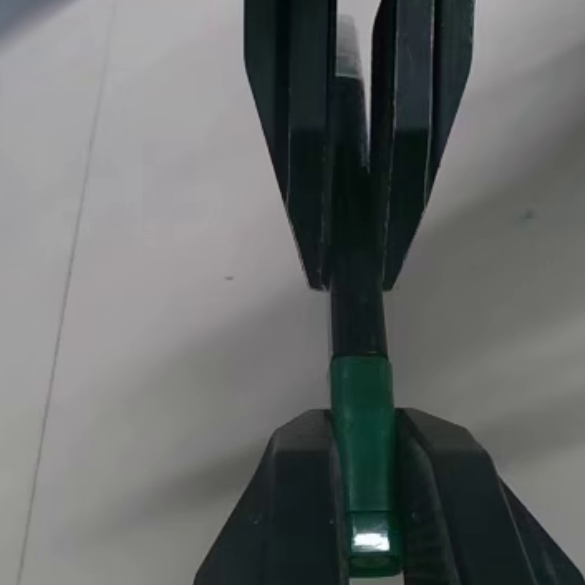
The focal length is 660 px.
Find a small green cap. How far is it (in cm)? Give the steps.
Location: (363, 413)
Edge pixels: (360, 357), (369, 576)
Size in the image = sqrt((369 - 360)^2 + (576 - 357)^2) = 219 px
True size: about 3.2 cm
Depth = focal length * true size / size in the image = 660 * 3.2 / 219 = 9.6 cm
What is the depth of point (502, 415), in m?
0.17
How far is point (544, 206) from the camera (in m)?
0.20
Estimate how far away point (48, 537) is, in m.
0.24
